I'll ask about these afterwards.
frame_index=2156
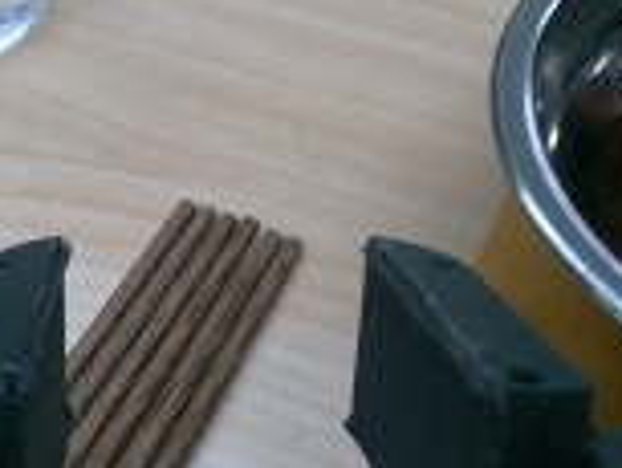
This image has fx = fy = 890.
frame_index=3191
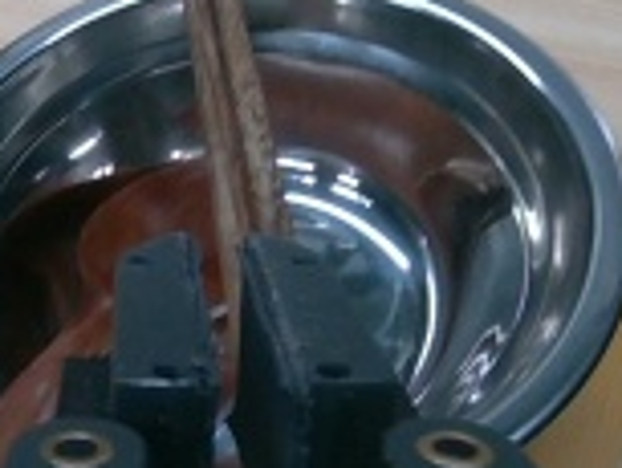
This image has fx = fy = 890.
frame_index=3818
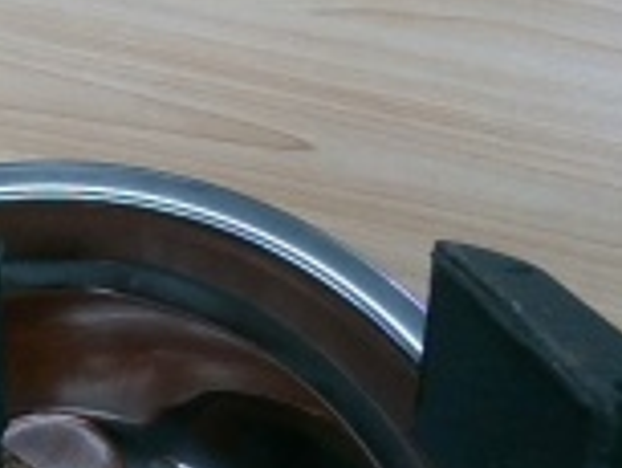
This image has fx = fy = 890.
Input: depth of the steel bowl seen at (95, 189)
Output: Somewhere near 13.1 cm.
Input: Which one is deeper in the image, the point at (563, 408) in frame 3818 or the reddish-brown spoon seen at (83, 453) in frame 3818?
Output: Farther: the reddish-brown spoon seen at (83, 453) in frame 3818
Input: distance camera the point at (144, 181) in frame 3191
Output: 20.6 cm from the camera.
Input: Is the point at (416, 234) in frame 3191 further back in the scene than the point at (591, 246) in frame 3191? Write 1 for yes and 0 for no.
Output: 1
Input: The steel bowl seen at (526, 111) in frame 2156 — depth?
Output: 16.8 cm, roughly.
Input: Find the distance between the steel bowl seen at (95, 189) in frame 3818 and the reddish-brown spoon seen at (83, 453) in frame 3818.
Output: They're about 4.2 cm apart.
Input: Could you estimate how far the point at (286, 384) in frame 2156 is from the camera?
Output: That's 19.0 cm.
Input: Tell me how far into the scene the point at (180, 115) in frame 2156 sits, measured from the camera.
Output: Around 23.9 cm.
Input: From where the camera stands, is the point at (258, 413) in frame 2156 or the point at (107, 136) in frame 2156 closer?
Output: The point at (258, 413) in frame 2156 is the nearer one.
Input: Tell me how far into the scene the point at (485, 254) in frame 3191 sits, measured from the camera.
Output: The camera is 18.7 cm from the point at (485, 254) in frame 3191.
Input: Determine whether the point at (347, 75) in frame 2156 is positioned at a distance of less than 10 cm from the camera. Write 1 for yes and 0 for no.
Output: 0
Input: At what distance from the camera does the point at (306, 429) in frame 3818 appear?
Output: I'd estimate 13.5 cm.
